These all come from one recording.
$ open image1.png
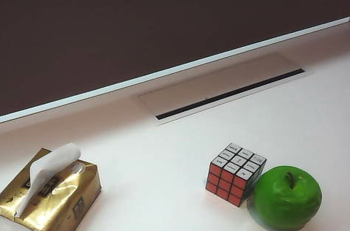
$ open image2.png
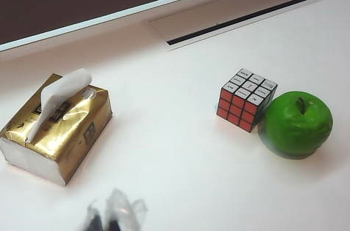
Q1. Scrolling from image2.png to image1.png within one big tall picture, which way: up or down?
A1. Up.

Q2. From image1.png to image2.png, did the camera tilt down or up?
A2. Down.

